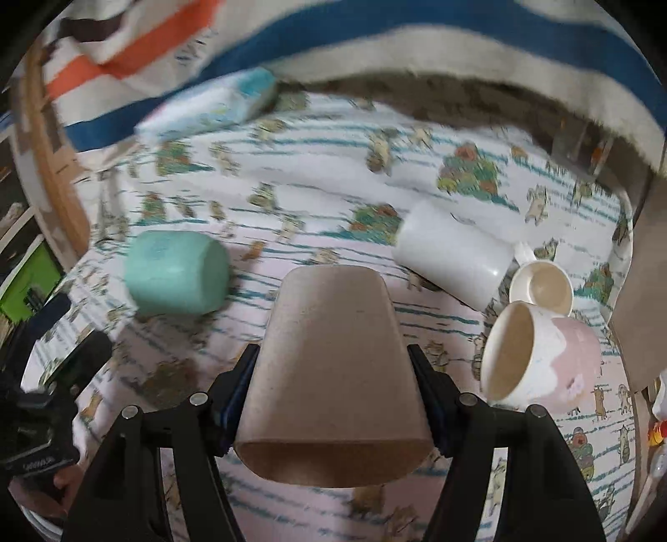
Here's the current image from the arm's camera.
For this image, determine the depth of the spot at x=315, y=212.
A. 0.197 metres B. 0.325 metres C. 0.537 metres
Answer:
B
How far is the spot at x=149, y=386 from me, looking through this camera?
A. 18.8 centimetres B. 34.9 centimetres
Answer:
A
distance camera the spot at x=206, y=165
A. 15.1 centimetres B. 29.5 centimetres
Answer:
B
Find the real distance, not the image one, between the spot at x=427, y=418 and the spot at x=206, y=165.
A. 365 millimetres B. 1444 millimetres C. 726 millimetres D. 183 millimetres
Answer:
A
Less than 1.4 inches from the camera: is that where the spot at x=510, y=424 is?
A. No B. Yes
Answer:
A
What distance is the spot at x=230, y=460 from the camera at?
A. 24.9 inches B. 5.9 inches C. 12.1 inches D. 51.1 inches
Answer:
B
